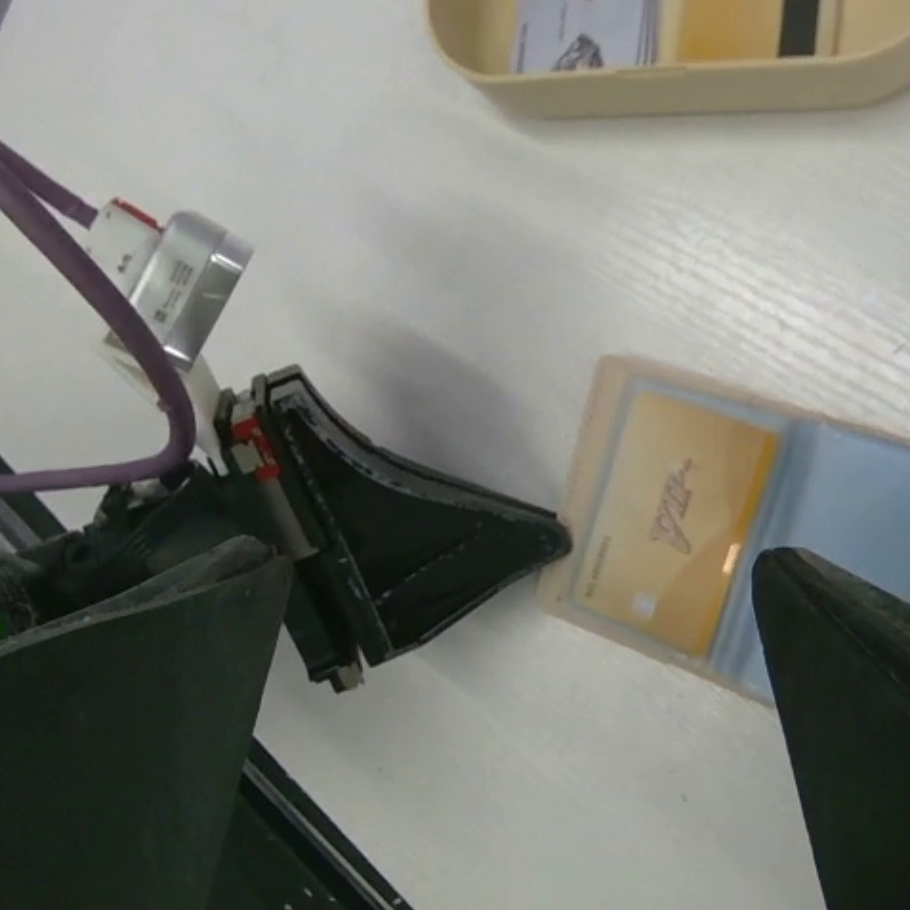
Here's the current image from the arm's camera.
- is the gold credit card at pixel x=689, y=468 thinner than 4 cm across
True or false?
- False.
- How long is the gold credit card at pixel x=689, y=468 from one end to the other?
- Roughly 9 cm.
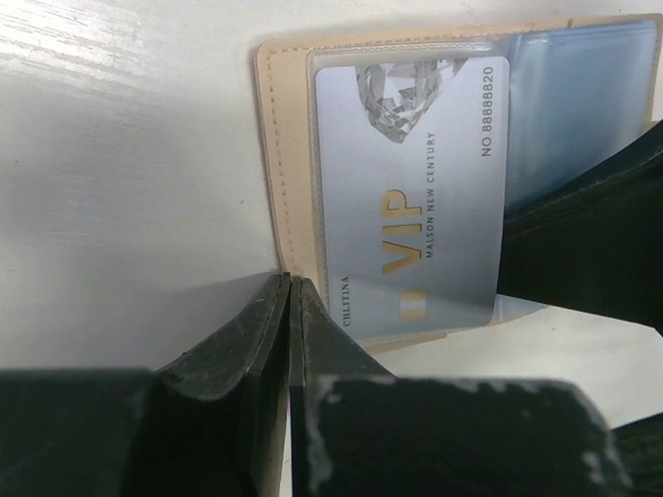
- is the pale credit card at pixel x=410, y=118 thinner than 3 cm across
True or false?
- False.
- How long is the pale credit card at pixel x=410, y=118 from one end to the other?
- Roughly 9 cm.
